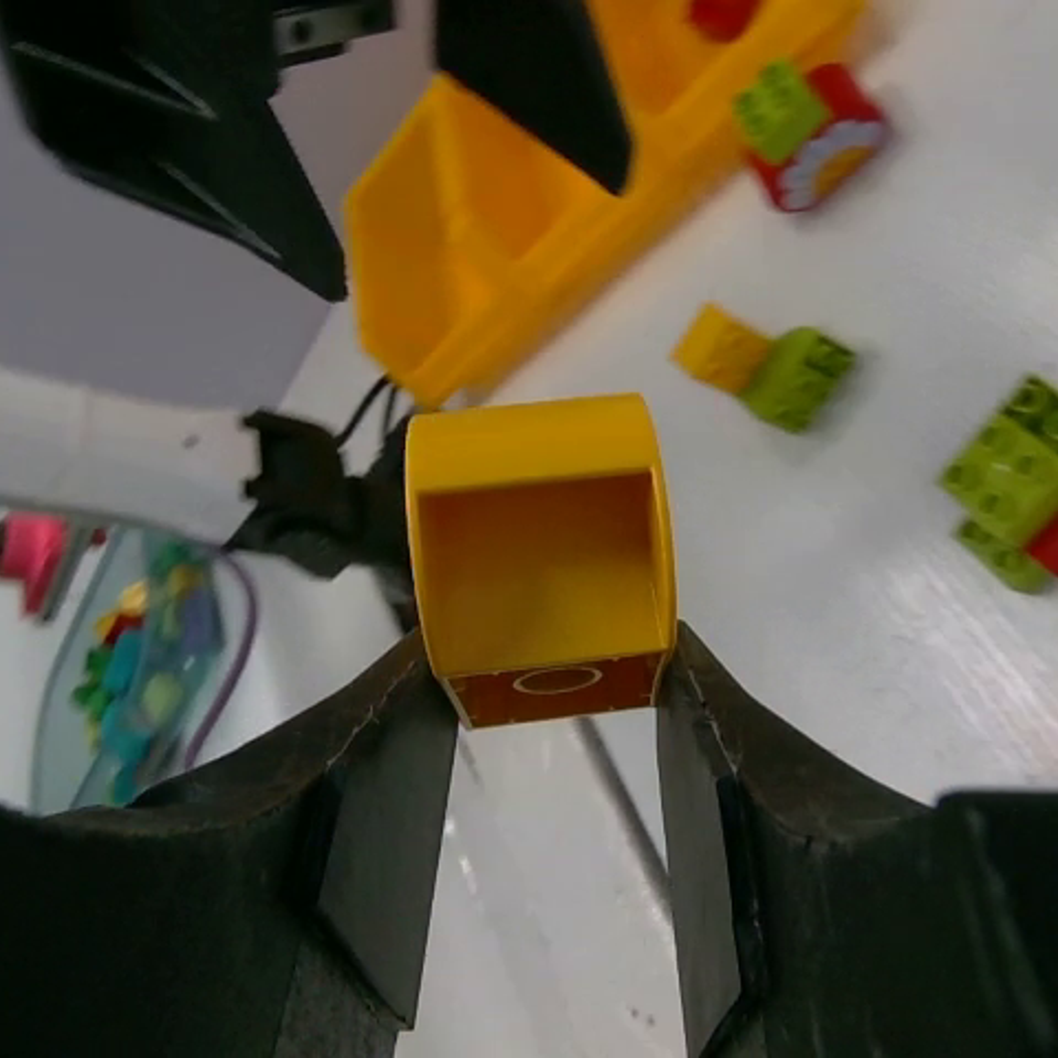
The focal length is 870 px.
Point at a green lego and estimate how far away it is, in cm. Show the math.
Position in the image: (781, 111)
Edges: (752, 84), (803, 139)
Size in pixels = sqrt((803 - 752)^2 + (139 - 84)^2) = 75 px
Actual size ≈ 3.4 cm
Depth = focal length * actual size / size in pixels = 870 * 3.4 / 75 = 39.4 cm
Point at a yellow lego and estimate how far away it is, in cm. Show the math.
Position in the image: (721, 351)
Edges: (689, 331), (754, 372)
Size in pixels = sqrt((754 - 689)^2 + (372 - 331)^2) = 77 px
Actual size ≈ 3.6 cm
Depth = focal length * actual size / size in pixels = 870 * 3.6 / 77 = 40.7 cm
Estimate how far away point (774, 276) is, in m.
0.437
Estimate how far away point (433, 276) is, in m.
0.652
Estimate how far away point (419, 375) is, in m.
0.590
